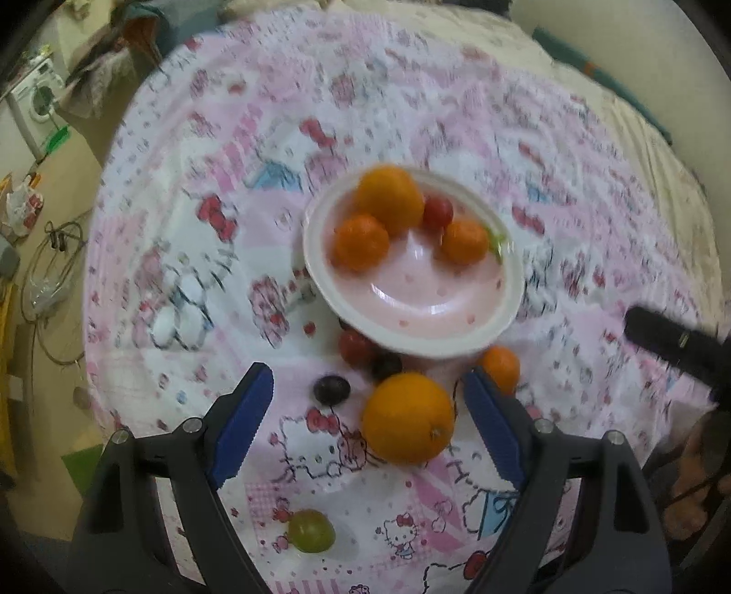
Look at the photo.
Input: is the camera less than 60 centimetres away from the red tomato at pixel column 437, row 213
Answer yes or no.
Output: Yes
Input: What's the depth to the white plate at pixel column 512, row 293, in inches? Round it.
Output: The white plate at pixel column 512, row 293 sits about 9 inches away.
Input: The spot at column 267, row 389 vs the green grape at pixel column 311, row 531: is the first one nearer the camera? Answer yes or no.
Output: Yes
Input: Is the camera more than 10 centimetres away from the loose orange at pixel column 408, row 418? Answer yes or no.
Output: Yes
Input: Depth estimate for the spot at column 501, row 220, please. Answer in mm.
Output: 259 millimetres or so.
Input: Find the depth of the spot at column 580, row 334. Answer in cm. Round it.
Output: Depth: 24 centimetres.
